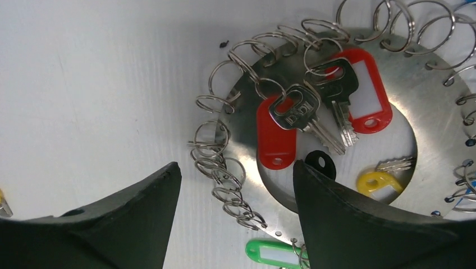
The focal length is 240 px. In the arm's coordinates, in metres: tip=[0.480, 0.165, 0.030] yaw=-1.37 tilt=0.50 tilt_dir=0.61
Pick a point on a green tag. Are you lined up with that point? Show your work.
Green tag: at (270, 253)
Going straight down, the gripper lands at: (239, 158)
Error right in the picture ≈ 0.024 m
Error up in the picture ≈ -0.083 m
Picture right, in the arm's axes = (cos(yaw), sin(yaw)) = (cos(-1.37), sin(-1.37)) = (0.199, -0.980)
Picture up, in the arm's axes = (-sin(yaw), cos(yaw)) = (0.980, 0.199)
Move = error right × picture right + error up × picture up = 0.024 × (0.199, -0.980) + (-0.083) × (0.980, 0.199) = (-0.077, -0.040) m
Goal = tip + move = (0.480, 0.165) + (-0.077, -0.040) = (0.403, 0.125) m
Length of the move = √((-0.077)² + (-0.040)²) = 0.087 m
Lined up (within 0.02 m)? 0.087 ≥ 0.02, so no
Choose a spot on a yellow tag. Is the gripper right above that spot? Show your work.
Yellow tag: at (379, 184)
Going straight down, the gripper lands at: (239, 158)
Error right in the picture ≈ 0.085 m
Error up in the picture ≈ -0.007 m
Picture right, in the arm's axes = (cos(yaw), sin(yaw)) = (cos(-1.37), sin(-1.37)) = (0.199, -0.980)
Picture up, in the arm's axes = (-sin(yaw), cos(yaw)) = (0.980, 0.199)
Move = error right × picture right + error up × picture up = 0.085 × (0.199, -0.980) + (-0.007) × (0.980, 0.199) = (0.010, -0.085) m
Goal = tip + move = (0.480, 0.165) + (0.010, -0.085) = (0.490, 0.080) m
Length of the move = √(0.010² + (-0.085)²) = 0.086 m
Lined up (within 0.02 m)? 0.086 ≥ 0.02, so no
